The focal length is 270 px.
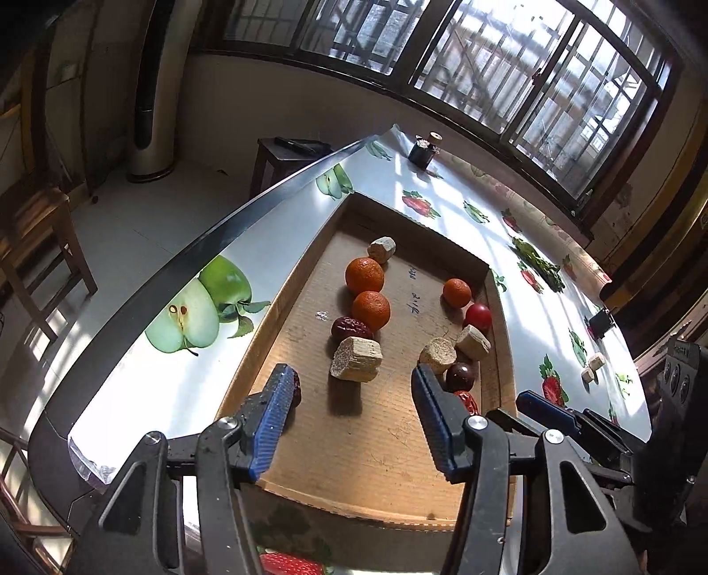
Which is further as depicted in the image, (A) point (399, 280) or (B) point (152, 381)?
(A) point (399, 280)

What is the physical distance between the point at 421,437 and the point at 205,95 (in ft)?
6.320

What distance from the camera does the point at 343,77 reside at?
3.307ft

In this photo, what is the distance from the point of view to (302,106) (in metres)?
1.149

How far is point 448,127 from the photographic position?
1.051 meters

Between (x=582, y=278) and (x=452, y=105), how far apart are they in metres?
1.070

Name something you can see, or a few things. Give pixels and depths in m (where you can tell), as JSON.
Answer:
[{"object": "table", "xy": [166, 391], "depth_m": 0.132}, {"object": "small date", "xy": [296, 389]}, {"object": "shallow cardboard tray", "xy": [276, 305], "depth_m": 0.173}, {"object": "red tomato", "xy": [478, 316], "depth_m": 0.270}]

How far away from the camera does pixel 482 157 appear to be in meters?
1.094

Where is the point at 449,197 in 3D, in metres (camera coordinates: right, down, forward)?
(0.212, -0.221, 0.543)

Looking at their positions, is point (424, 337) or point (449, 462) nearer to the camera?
point (449, 462)

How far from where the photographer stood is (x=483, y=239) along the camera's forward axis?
467 millimetres

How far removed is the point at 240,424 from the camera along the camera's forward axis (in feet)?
0.247

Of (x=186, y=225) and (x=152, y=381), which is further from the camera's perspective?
(x=186, y=225)

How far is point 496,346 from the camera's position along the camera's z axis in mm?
249

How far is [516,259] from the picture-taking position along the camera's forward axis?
0.487 meters

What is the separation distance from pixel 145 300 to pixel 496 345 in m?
0.324

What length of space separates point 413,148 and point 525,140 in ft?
3.270

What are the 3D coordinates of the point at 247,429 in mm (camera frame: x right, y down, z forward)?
(-33, 41, 73)
